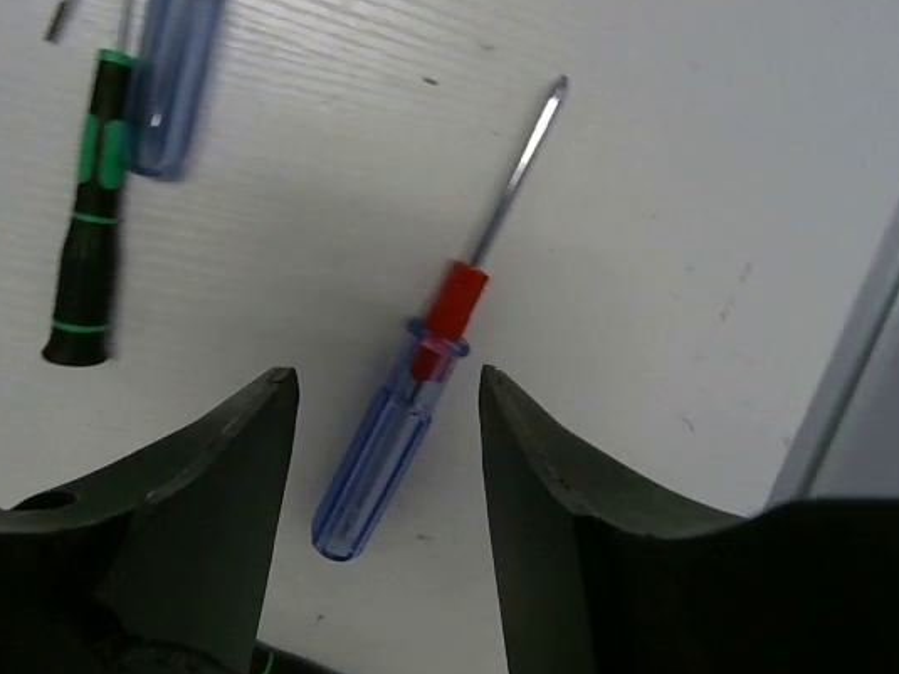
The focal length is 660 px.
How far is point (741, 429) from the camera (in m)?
0.27
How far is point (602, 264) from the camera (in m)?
0.24
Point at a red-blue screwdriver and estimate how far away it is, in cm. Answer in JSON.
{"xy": [389, 444], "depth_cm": 23.8}
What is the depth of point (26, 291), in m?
0.21
